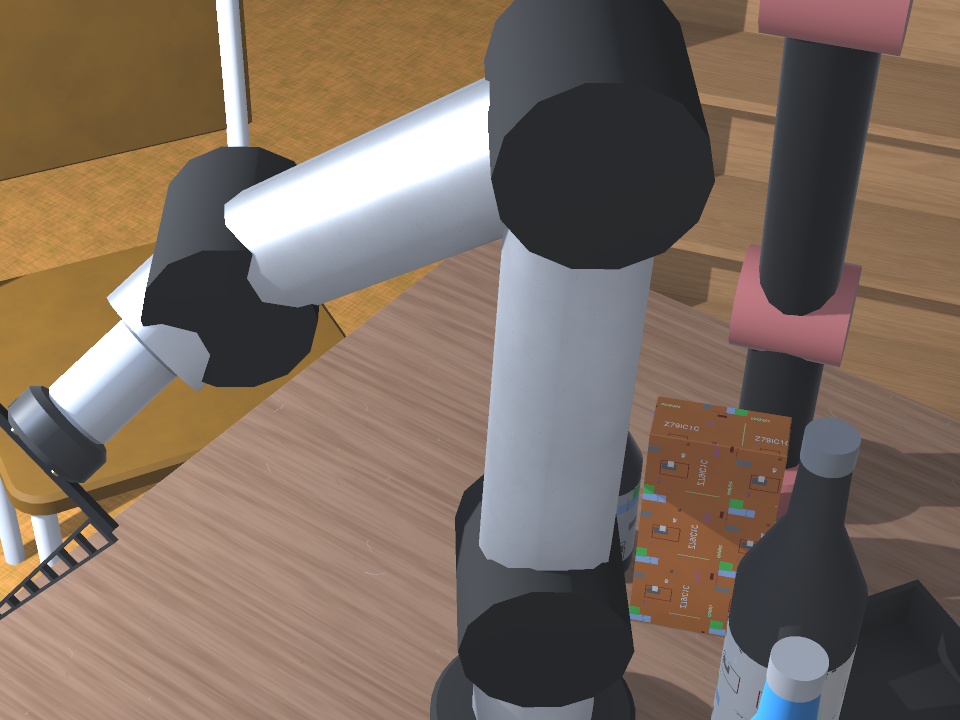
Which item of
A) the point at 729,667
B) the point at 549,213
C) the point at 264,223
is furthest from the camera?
the point at 729,667

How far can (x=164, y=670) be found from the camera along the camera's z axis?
1.13m

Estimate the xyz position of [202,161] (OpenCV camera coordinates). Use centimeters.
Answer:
(-17.0, -12.1, 100.4)

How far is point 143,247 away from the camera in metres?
2.14

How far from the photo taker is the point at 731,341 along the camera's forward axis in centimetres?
118.5

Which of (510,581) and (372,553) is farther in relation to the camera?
(372,553)

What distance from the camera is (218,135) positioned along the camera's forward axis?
323.1cm

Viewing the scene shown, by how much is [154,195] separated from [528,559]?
7.423 feet

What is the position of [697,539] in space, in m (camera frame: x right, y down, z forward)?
(0.147, 0.121, 1.110)

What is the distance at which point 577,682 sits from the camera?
969mm

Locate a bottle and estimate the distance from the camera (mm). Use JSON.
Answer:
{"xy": [799, 580], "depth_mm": 913}

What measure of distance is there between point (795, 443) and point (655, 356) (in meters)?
0.20

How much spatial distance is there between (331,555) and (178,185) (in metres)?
0.34

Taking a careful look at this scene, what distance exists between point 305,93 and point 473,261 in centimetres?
194.1

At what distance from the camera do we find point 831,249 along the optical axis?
1092mm

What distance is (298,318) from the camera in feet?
3.13

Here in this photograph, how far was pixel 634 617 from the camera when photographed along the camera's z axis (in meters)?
1.17

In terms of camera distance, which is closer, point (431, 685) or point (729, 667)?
point (729, 667)
